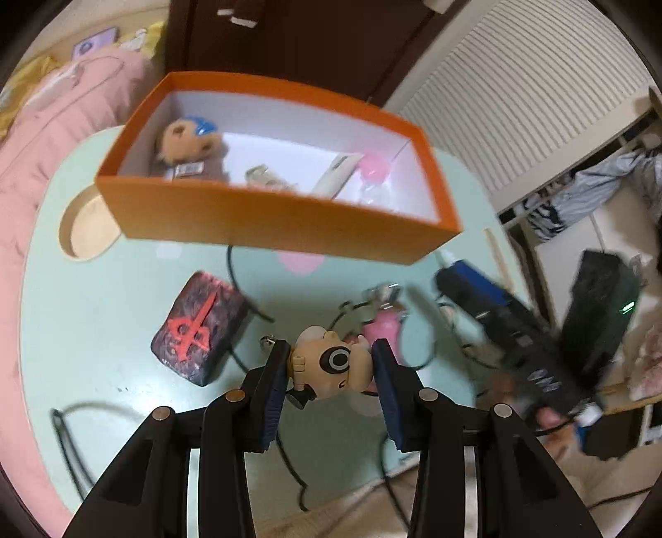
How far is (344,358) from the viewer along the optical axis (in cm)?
10.3

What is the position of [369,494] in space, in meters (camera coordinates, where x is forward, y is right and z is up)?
(0.142, 0.030, -0.164)

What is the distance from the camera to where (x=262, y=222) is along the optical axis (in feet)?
0.487

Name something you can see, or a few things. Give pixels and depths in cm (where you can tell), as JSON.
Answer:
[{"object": "white tube", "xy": [337, 172], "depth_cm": 23.2}, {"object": "small beige figurine", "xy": [331, 364], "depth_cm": 10.1}, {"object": "pink bed", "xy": [50, 137]}, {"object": "open orange box", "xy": [265, 219], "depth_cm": 14.6}, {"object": "plush toy", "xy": [188, 143], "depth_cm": 15.5}, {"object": "pale green table", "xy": [104, 315]}]

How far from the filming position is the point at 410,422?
0.066 metres

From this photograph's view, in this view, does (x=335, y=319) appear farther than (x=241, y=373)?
Yes

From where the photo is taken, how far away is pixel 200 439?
6.0cm

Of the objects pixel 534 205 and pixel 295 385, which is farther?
pixel 534 205

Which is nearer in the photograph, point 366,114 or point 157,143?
point 157,143

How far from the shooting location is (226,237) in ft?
0.522

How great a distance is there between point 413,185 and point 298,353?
0.635 feet

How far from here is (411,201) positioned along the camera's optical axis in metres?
0.222

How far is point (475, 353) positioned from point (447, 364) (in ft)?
0.158

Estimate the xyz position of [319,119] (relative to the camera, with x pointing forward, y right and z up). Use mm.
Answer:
(200, -10, 148)

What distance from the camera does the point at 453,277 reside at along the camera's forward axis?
0.141 meters

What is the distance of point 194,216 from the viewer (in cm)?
13.2

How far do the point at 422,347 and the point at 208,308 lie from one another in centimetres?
16.9

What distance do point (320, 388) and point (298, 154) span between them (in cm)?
20.8
